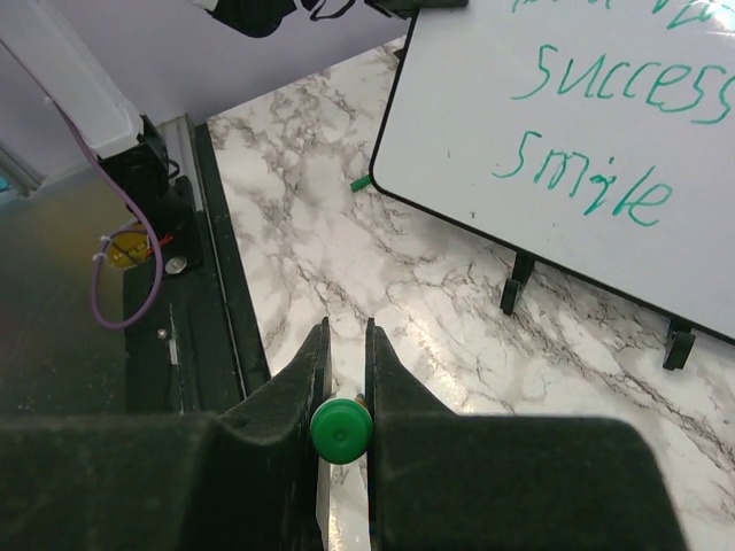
**How far into the scene is pixel (279, 214), counting from the camera? Reply in plain English.**
Close to 61.1 cm.

**What's the depth of pixel (587, 325) in this frame? Reply in plain English.**
That's 42.6 cm.

**I'd like the distance from the camera to pixel (161, 187). Reply in plain English.**
It's 57.1 cm away.

**how far is it pixel (53, 336) to pixel (279, 214)
Reply in plain English.**
Around 32.6 cm, point to point.

**What's the camera depth reading for pixel (164, 17)? Reply in plain English.**
Around 70.1 cm.

**Tell me the distance from the camera to pixel (583, 129). Reply in plain English.**
I'd say 37.8 cm.

**Can you tell how far pixel (53, 336) is from the camera? Reply in plain English.**
Maybe 56.6 cm.

